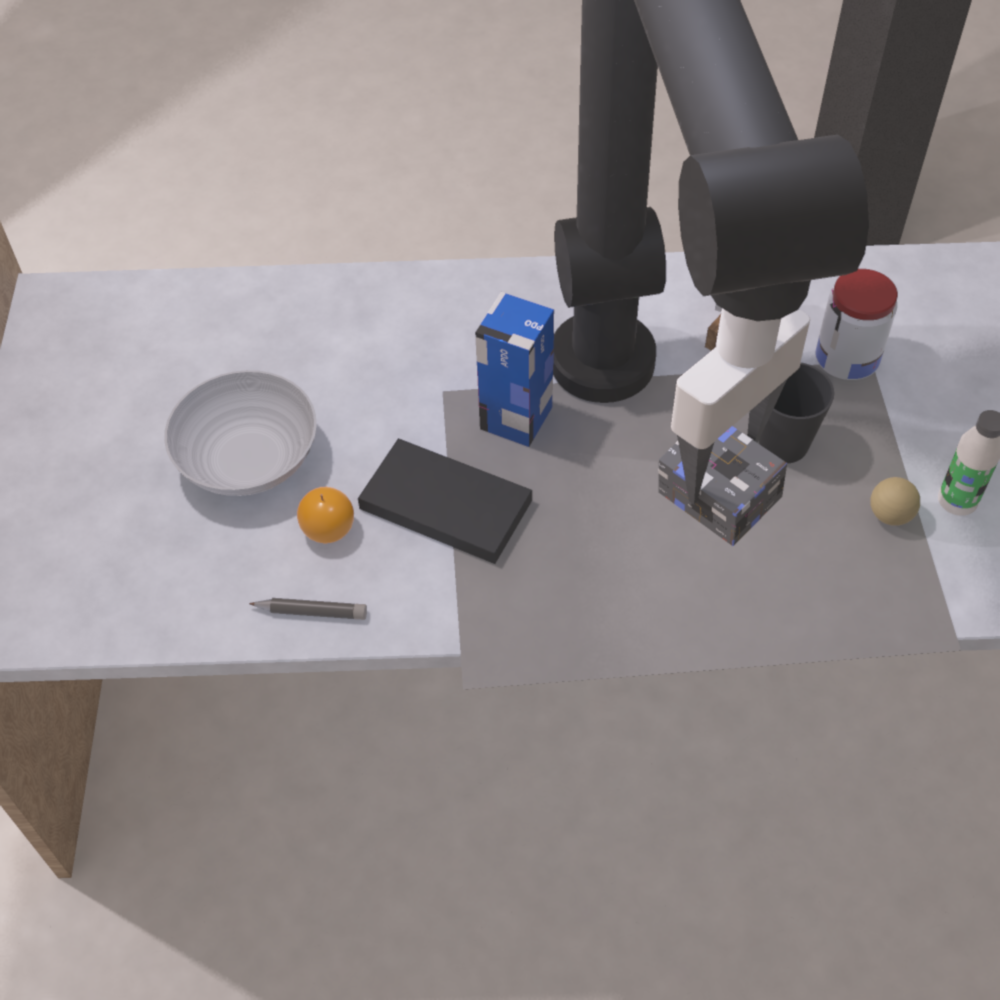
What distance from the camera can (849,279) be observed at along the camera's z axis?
1.689m

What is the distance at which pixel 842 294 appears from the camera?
1674 millimetres

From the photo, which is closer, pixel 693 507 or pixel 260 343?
pixel 693 507

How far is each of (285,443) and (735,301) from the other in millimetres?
802

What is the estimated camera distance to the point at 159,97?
307.2cm

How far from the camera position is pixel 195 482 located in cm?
161.2

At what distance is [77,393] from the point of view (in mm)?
1771

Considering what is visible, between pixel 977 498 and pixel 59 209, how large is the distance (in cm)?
202.8

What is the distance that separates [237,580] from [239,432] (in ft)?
0.708

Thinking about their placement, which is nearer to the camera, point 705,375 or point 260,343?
point 705,375

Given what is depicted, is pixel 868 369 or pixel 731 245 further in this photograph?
pixel 868 369

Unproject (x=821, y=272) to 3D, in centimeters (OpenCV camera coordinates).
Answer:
(23.6, -16.7, 101.1)

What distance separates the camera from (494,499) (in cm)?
163.3

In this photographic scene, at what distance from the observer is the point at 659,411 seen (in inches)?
68.34

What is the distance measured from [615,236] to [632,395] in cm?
25.7

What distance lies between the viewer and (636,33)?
134.4 centimetres

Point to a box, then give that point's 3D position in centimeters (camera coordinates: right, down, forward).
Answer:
[727,485], at (20.4, -1.3, 123.6)

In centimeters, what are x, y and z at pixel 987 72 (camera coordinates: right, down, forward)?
(108.4, -95.1, 306.9)
